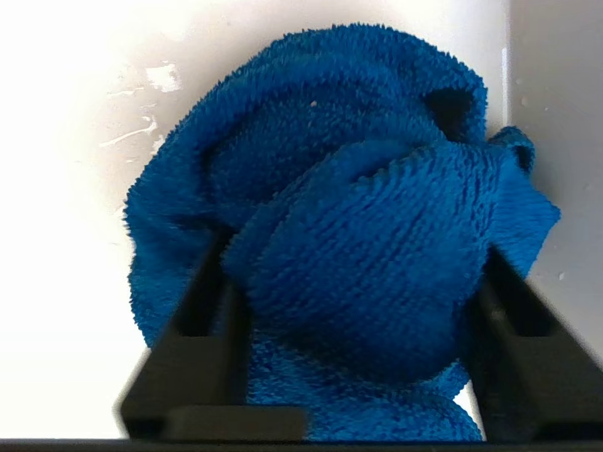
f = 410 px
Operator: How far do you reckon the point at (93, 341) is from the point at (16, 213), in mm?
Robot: The distance is about 67 millimetres.
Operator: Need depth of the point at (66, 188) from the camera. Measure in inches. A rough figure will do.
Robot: Roughly 7 inches.
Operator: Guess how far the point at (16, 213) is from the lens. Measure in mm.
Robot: I'd say 166 millimetres.
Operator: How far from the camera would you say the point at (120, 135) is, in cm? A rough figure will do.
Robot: Looks like 16 centimetres.
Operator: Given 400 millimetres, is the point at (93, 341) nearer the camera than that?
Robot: Yep
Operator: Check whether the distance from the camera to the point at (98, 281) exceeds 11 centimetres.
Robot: Yep
